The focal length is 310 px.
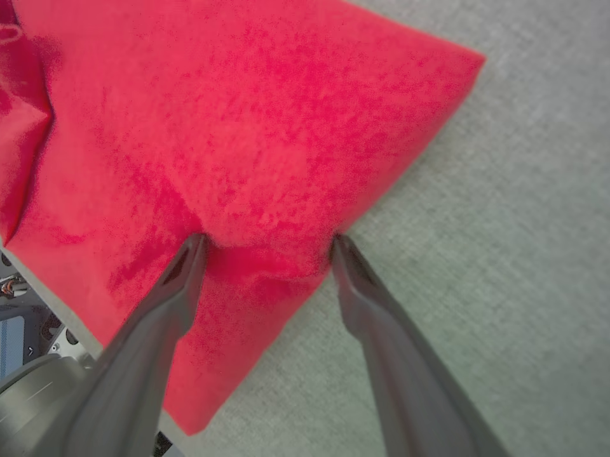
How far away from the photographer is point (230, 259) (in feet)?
0.39

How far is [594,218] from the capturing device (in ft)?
0.34

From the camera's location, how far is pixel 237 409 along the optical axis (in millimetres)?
134

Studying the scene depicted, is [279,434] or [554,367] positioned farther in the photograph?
[279,434]

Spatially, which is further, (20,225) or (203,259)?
(20,225)

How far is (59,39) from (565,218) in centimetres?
20.2

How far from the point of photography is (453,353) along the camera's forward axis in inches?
4.47

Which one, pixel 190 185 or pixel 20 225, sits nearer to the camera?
pixel 190 185

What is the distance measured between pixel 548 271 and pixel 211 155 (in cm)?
11.9

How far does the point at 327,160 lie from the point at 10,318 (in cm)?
54.6

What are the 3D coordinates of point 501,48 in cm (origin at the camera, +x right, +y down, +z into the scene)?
(6.2, -5.7, 10.4)

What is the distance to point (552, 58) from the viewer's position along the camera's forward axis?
0.336 feet

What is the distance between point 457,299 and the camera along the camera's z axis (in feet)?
0.37

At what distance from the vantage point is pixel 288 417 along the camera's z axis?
129 mm

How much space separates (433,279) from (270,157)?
70 millimetres

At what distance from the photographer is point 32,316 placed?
413 millimetres

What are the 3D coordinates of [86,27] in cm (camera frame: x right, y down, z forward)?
(-9.0, -8.4, 11.5)

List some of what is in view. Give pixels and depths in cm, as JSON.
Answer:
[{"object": "red cloth", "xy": [240, 126], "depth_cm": 10.9}, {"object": "grey cushion", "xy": [558, 223], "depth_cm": 10.5}]
